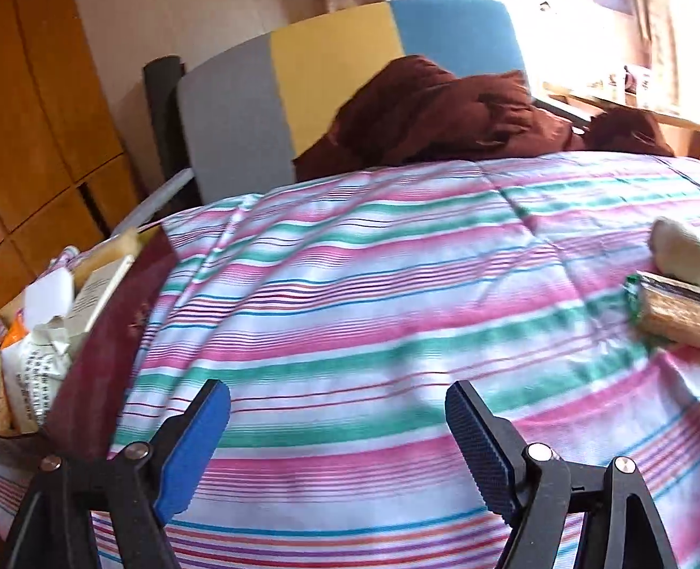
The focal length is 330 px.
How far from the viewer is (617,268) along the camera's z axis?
192 millimetres

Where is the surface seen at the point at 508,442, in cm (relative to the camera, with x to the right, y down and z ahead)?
(4.3, 4.2, 7.4)

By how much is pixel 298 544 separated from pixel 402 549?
44mm

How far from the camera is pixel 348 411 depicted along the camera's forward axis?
6.30 inches

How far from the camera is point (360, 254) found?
0.276 meters

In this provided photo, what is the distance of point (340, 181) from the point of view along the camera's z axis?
411 millimetres

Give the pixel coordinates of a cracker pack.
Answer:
[686, 316]

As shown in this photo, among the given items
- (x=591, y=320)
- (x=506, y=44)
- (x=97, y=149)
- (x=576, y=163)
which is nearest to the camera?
(x=591, y=320)

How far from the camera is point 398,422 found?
0.149 meters

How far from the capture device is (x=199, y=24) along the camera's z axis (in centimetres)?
88.1

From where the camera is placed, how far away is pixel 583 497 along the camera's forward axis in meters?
0.054

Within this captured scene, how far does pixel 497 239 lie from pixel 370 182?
0.634ft

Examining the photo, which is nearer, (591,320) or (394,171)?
(591,320)

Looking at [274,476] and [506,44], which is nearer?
[274,476]

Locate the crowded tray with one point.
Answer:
(97, 345)

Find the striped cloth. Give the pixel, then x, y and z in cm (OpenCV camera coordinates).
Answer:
[365, 302], at (1.1, 1.3, 22.7)

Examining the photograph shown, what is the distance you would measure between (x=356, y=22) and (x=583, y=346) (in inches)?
38.96

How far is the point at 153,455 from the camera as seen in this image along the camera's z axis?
2.56 inches

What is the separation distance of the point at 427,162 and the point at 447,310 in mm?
278

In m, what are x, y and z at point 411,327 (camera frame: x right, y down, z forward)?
(0.038, 0.026, 0.199)
